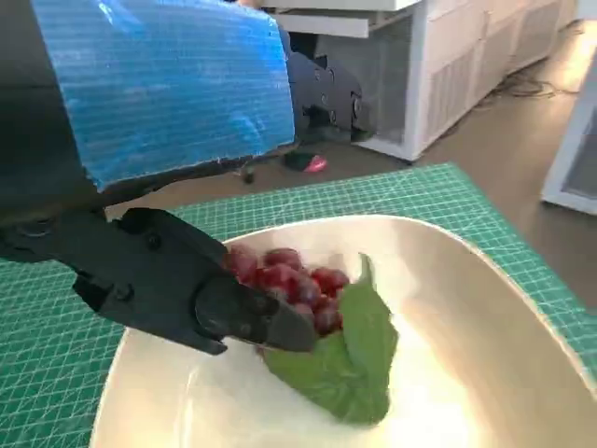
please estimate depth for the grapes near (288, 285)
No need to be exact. It's 9 inches away.
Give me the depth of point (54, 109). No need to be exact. Around 2 inches.
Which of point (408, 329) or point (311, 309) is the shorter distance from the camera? point (311, 309)
